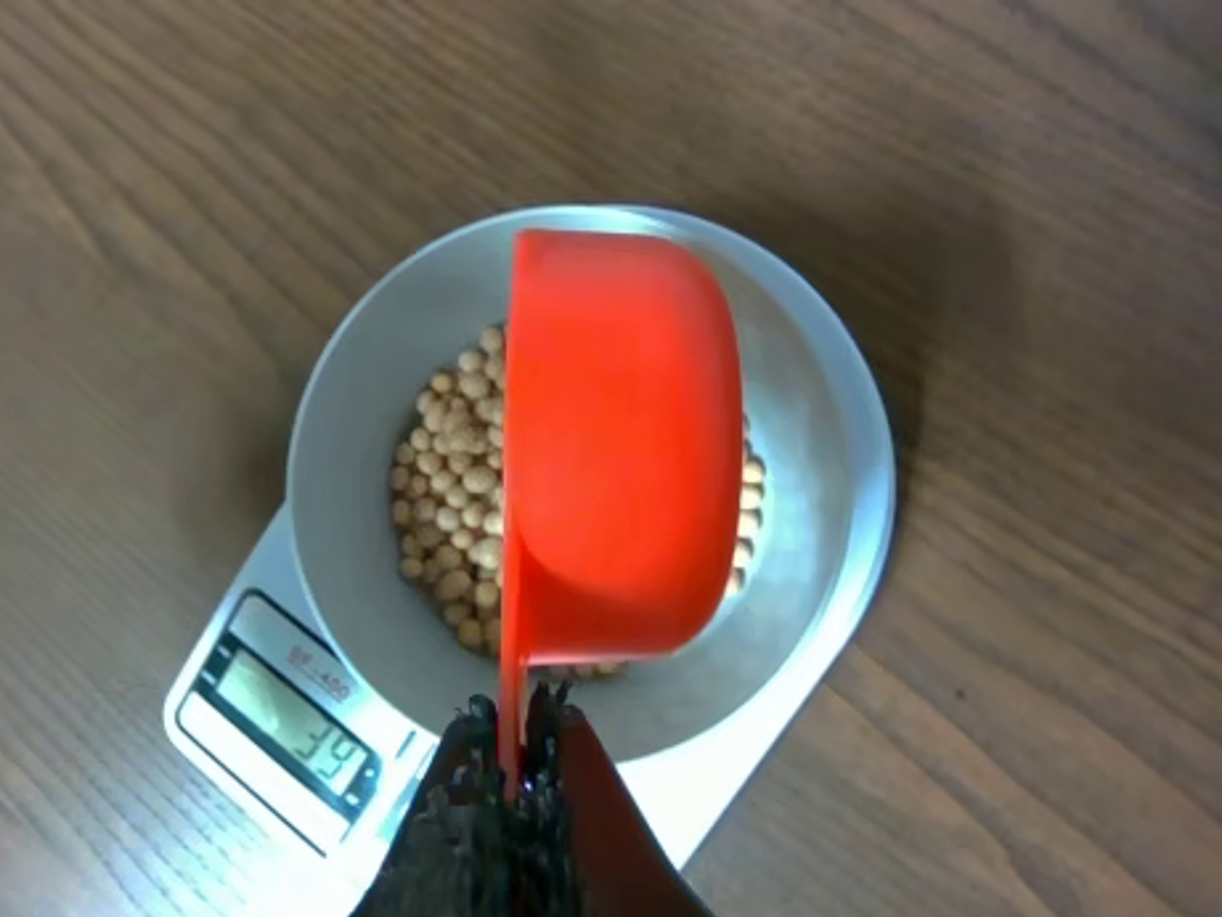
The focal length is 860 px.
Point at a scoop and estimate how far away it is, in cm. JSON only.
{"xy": [621, 451], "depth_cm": 9.0}
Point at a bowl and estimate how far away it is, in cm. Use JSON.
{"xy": [414, 322], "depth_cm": 20.4}
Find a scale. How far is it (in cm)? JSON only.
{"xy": [298, 740], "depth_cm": 26.0}
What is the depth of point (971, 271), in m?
0.241
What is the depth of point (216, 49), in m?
0.304
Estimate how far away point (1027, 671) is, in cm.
23.1
